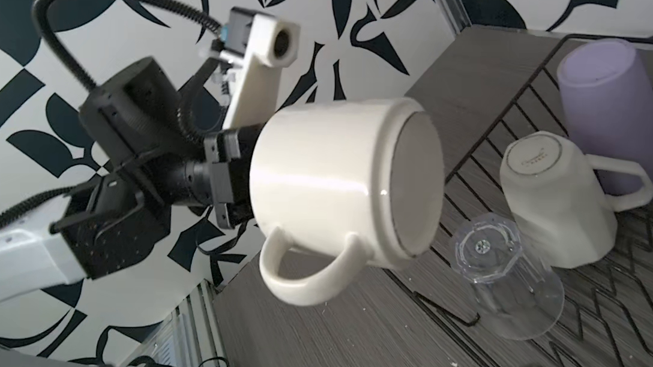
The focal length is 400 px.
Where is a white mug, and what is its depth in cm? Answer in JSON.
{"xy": [348, 160], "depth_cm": 18.2}
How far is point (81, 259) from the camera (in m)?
0.339
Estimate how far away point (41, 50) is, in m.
0.566
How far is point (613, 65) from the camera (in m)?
0.338
